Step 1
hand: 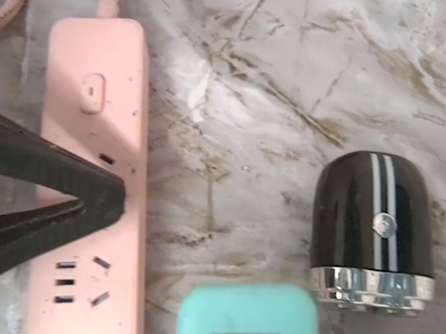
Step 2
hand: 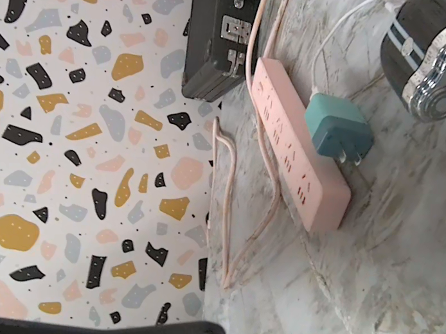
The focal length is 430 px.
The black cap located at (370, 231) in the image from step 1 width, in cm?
5.3
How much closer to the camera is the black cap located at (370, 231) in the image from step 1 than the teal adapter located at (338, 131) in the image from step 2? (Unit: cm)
12.5
